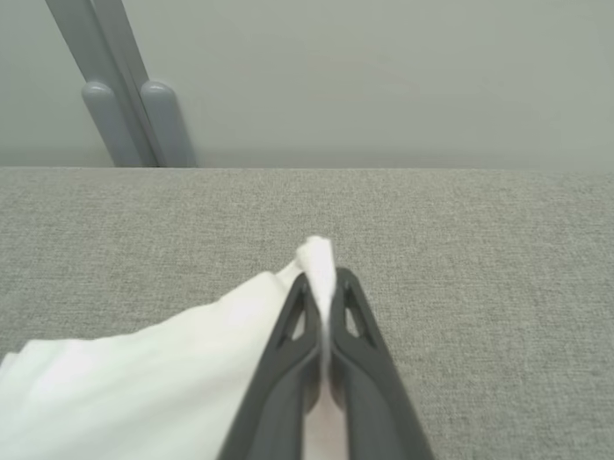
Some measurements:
When the spot at pixel [473, 430] and the spot at pixel [3, 185] are compared by camera distance, the farther is the spot at pixel [3, 185].
Measured from the camera, the spot at pixel [267, 17] is 44.2 centimeters away.
The spot at pixel [353, 8] appears at a camera distance of 43.5 centimeters.
For the spot at pixel [7, 292] versus the spot at pixel [174, 53], the deeper object is the spot at pixel [174, 53].
In this image, the depth of the spot at pixel [571, 3] is roughly 42.8 centimeters.
The spot at pixel [473, 430] lies at a distance from the spot at pixel [174, 53] of about 45.8 centimeters.
The spot at pixel [353, 8] and the spot at pixel [3, 185] sit about 34.6 centimeters from each other.
